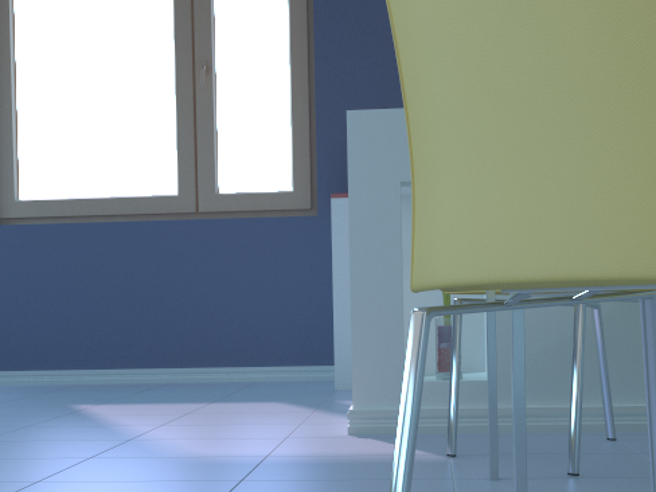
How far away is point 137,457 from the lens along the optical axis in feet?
8.36

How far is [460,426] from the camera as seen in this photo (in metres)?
2.90

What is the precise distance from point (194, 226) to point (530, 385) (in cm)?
259

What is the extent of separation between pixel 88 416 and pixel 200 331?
1609 mm

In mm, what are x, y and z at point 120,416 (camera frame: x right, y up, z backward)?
(-631, -516, -3580)

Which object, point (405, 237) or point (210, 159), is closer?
point (405, 237)

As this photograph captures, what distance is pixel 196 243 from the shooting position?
5.21 meters

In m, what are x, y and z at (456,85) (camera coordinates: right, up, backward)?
(0.12, 0.15, -1.13)

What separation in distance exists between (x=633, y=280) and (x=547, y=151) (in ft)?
0.47

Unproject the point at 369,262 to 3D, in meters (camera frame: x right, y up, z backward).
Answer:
(0.10, -0.04, -2.95)

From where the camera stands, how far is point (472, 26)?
1.10 meters

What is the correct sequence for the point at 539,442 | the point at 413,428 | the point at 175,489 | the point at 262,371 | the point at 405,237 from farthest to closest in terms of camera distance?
1. the point at 262,371
2. the point at 405,237
3. the point at 539,442
4. the point at 175,489
5. the point at 413,428

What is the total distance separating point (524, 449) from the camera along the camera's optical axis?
1.49 m

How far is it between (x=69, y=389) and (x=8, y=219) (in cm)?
92

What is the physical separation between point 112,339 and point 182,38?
4.46 ft

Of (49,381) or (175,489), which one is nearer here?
(175,489)

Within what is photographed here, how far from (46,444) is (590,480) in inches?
54.0

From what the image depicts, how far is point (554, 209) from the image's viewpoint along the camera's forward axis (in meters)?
1.04

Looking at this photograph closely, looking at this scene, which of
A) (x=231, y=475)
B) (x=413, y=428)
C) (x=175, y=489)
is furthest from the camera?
(x=231, y=475)

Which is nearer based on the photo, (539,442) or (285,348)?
(539,442)

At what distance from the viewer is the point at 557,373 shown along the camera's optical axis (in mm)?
2898

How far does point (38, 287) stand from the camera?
207 inches

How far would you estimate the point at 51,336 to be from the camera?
5.25 metres
